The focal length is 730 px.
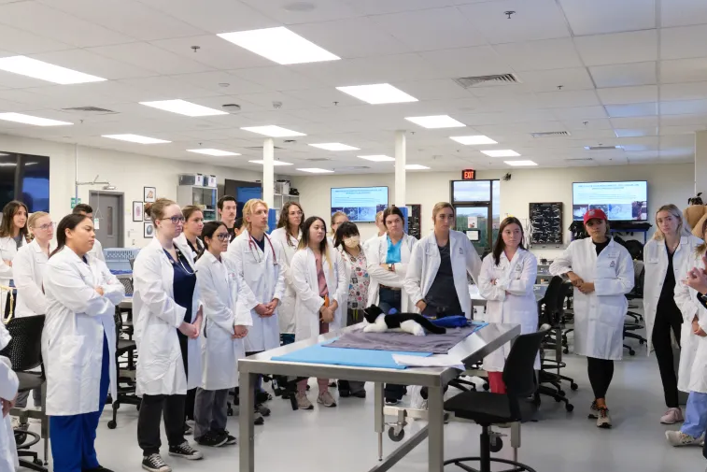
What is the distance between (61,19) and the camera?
504cm

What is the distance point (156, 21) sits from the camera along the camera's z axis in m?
5.18

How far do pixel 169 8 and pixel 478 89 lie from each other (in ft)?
12.9

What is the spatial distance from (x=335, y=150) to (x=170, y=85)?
6.17 meters

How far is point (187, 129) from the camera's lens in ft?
34.0

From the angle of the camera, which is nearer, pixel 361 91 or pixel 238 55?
pixel 238 55

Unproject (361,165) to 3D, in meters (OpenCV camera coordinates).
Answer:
(0.17, -1.56, 16.24)

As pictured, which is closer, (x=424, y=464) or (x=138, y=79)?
(x=424, y=464)

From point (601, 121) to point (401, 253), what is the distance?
526 cm

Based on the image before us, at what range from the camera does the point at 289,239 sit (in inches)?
254

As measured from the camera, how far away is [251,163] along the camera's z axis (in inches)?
614

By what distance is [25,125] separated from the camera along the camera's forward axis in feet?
32.5

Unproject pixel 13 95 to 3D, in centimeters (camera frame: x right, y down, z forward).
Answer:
(-374, -154, 774)

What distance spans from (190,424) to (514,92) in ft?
16.6

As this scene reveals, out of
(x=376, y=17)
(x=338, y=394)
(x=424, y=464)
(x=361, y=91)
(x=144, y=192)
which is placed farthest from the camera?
(x=144, y=192)

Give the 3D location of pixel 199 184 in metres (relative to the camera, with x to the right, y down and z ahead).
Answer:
(-3.13, -1.04, 14.59)

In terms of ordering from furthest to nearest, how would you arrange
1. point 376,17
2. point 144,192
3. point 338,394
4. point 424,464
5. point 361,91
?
1. point 144,192
2. point 361,91
3. point 338,394
4. point 376,17
5. point 424,464

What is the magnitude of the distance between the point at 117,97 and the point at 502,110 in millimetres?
4663

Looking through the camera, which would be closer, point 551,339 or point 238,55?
point 238,55

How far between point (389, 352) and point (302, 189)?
16338 mm

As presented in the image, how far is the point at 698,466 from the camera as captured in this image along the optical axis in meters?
4.43

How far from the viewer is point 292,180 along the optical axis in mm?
18932

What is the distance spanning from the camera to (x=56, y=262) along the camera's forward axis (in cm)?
364
